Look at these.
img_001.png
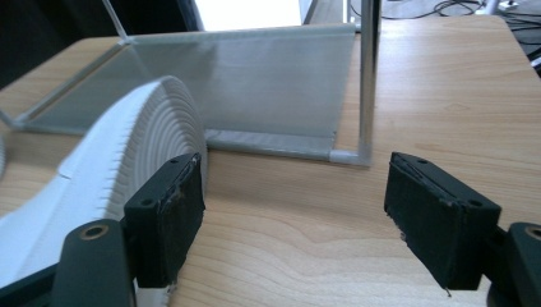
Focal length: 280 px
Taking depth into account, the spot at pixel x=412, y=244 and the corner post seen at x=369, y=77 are 12.8 cm apart.
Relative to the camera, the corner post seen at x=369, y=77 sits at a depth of 18.2 cm.
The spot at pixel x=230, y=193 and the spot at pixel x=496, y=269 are 20.9 cm apart.
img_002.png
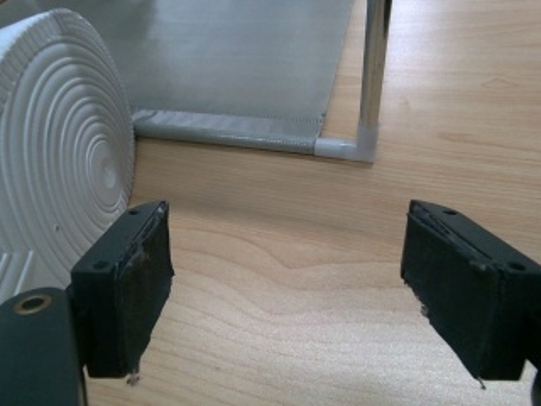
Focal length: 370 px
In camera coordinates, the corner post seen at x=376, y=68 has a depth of 17.7 cm.
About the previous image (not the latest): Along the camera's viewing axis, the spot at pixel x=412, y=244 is 8.2 cm out.
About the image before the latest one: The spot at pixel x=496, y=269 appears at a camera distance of 6.2 cm.
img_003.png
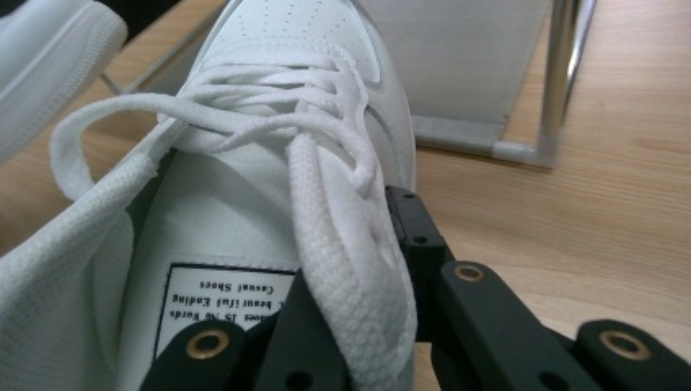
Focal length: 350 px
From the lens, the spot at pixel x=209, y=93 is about 10.6 cm away.
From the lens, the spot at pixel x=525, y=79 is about 26.1 cm away.
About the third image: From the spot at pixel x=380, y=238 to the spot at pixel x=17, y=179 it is 52.0 cm.
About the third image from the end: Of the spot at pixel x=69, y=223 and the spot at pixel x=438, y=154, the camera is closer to the spot at pixel x=69, y=223.
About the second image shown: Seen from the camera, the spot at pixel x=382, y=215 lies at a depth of 20.2 cm.
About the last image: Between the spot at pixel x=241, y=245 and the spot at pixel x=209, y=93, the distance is 4.7 cm.
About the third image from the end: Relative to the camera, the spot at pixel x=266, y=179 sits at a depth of 25.5 cm.
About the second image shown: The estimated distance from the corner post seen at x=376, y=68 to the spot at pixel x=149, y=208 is 13.4 cm.
